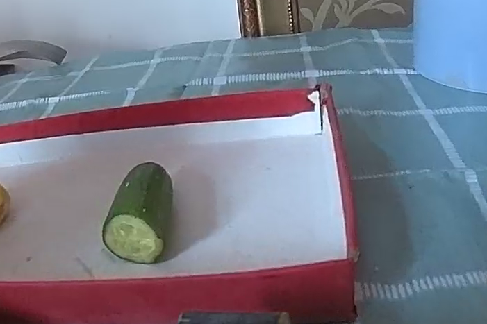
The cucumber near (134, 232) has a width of 3.1 cm.
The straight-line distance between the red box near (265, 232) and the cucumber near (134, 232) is 7.0 cm.
